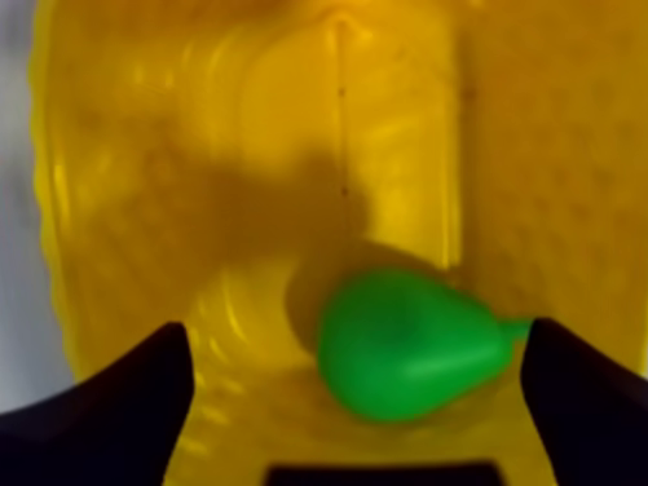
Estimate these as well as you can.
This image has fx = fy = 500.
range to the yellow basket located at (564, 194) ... 181 mm
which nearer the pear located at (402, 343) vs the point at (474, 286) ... The pear located at (402, 343)
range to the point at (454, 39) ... 216 mm
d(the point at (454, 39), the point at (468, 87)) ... 24 mm
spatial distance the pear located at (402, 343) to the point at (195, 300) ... 98 mm
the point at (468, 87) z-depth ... 224 mm
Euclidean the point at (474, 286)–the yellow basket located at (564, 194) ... 74 mm
